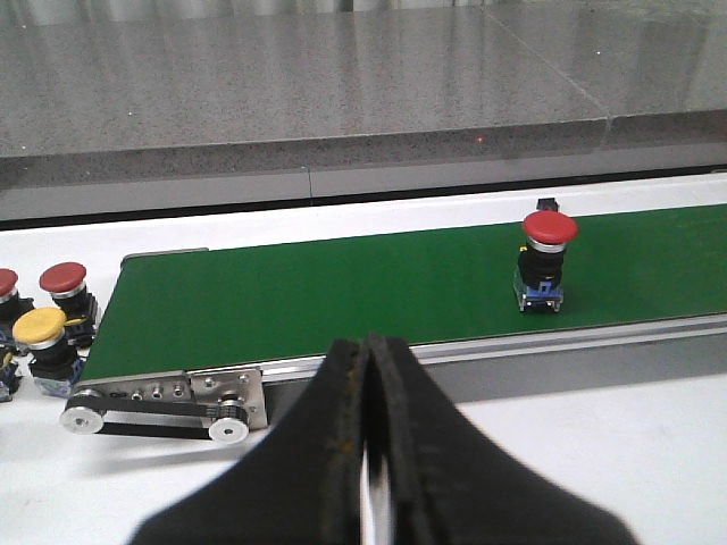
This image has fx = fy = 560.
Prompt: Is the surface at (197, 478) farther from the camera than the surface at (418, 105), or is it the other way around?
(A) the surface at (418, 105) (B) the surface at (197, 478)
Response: (A) the surface at (418, 105)

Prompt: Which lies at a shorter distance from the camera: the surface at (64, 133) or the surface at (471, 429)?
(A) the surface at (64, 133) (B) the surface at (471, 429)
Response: (B) the surface at (471, 429)

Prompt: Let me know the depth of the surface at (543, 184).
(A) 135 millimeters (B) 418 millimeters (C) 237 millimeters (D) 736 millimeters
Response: (D) 736 millimeters

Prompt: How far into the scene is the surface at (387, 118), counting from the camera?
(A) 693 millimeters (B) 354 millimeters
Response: (A) 693 millimeters

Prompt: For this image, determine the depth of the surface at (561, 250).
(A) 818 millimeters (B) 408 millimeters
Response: (B) 408 millimeters

